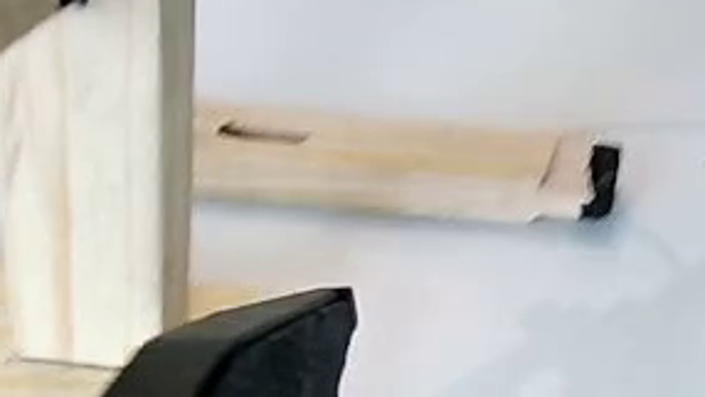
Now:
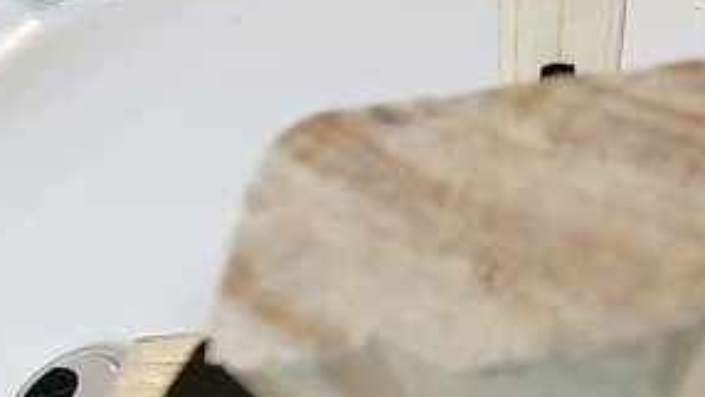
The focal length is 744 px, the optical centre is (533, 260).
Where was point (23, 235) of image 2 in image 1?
out of view
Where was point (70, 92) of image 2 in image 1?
out of view
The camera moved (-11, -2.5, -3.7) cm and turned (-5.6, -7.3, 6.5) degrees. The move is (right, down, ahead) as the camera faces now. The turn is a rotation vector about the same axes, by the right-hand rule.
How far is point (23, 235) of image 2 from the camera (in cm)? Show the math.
Match in image 1: out of view, so can't triangulate
Depth by eye ≈ 34.6 cm
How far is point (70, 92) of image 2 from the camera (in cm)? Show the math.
Match in image 1: out of view, so can't triangulate
Depth by eye ≈ 41.6 cm
